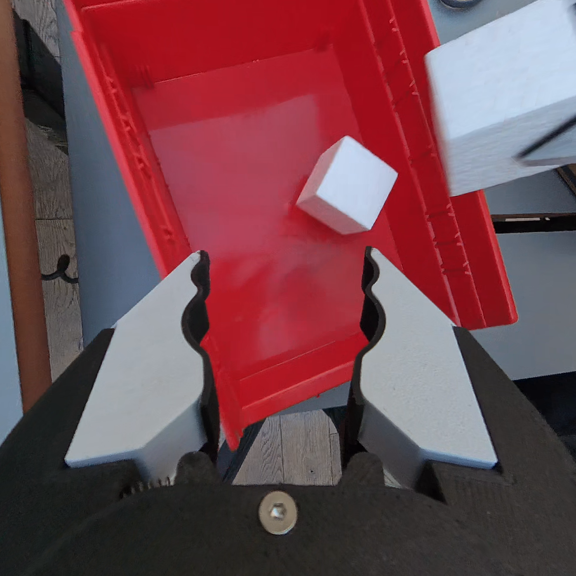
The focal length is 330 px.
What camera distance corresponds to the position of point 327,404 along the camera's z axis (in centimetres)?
31.4

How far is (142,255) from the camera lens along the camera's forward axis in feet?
0.904

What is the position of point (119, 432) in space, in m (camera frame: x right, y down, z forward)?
(-0.033, 0.028, 0.066)

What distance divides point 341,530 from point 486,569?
19mm

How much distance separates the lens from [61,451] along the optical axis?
0.063 metres

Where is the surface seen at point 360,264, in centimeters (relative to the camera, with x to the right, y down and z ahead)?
(6.9, -2.3, 31.5)

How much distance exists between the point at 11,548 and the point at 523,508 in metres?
0.080

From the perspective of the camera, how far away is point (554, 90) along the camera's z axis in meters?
0.119

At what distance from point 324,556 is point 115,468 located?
0.039m

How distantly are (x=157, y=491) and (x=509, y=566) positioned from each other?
51mm

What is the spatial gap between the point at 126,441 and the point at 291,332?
24.1 cm

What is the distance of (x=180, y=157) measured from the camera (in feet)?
0.908

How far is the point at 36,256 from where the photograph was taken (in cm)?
19.2

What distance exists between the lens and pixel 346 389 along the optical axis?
1.041 ft

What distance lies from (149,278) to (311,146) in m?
0.185

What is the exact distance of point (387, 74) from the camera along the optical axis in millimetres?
256

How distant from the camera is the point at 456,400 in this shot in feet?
0.234

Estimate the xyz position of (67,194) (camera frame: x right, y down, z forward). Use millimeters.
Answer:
(-621, -265, 933)
